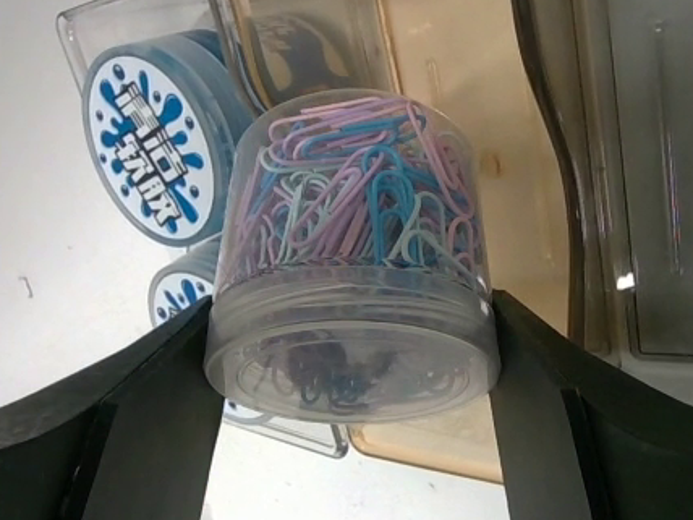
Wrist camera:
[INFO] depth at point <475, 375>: 0.124 meters
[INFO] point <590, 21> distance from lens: 0.181 meters
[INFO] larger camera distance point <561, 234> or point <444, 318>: point <561, 234>
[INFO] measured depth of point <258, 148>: 0.134 meters
